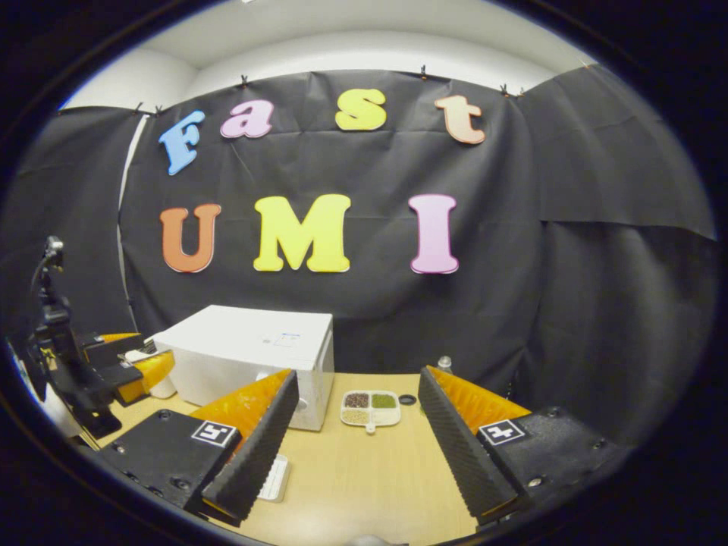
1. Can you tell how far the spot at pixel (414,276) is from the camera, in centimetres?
About 82.9 cm from the camera.
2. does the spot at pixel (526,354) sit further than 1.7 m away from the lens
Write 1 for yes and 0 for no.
0
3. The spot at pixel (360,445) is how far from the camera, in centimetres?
42.3 cm or so.
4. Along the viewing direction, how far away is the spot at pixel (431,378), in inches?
Depth: 5.1 in.
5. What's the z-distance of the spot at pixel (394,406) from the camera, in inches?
That's 22.1 in.
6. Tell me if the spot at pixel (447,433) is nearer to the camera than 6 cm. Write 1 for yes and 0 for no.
0
